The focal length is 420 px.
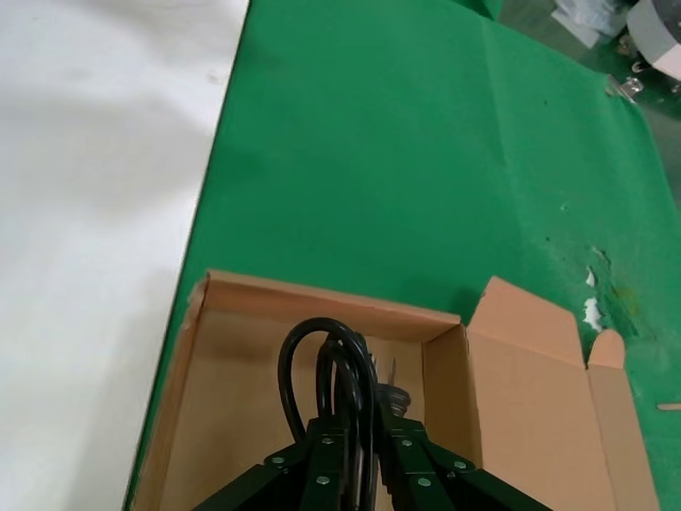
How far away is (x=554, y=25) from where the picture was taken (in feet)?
7.390

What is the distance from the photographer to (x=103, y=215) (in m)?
0.283

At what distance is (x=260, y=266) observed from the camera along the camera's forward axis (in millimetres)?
311

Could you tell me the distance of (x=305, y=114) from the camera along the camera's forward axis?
390 mm

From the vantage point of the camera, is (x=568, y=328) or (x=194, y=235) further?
(x=568, y=328)

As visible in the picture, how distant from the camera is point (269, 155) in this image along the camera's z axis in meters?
0.356

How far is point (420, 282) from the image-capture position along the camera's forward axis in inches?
14.03

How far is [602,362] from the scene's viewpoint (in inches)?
15.14

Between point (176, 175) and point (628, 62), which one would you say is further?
point (628, 62)

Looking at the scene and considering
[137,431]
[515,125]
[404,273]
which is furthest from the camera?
[515,125]

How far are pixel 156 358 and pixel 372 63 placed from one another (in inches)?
14.45

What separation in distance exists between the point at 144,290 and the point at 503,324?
25.6cm

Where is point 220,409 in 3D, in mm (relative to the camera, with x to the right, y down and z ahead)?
(-76, 94, 259)

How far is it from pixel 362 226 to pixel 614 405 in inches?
11.01

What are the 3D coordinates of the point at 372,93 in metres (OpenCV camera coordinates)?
(0.031, -0.172, 0.433)

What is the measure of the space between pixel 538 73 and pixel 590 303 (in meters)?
0.335

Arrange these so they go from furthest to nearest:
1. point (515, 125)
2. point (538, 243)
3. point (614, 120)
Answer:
1. point (614, 120)
2. point (515, 125)
3. point (538, 243)

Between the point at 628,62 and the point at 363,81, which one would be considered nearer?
the point at 363,81

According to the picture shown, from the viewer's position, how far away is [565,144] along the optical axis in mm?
518

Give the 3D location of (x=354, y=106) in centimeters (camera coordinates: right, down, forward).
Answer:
(1.2, -15.1, 41.6)

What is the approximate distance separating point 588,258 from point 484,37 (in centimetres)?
32.3

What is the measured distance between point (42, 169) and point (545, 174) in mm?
482

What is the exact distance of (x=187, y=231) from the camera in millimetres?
301
